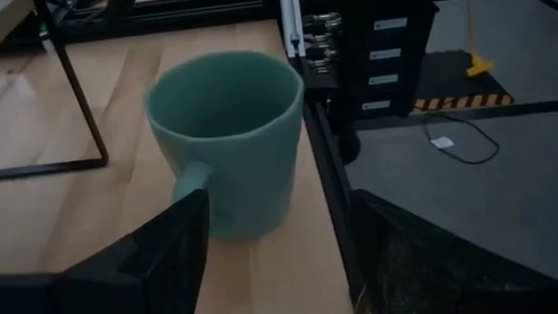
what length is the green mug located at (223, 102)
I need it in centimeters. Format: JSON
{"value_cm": 12.0}

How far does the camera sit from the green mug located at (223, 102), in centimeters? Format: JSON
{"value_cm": 24.4}

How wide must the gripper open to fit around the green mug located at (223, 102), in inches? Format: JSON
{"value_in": 3.0}

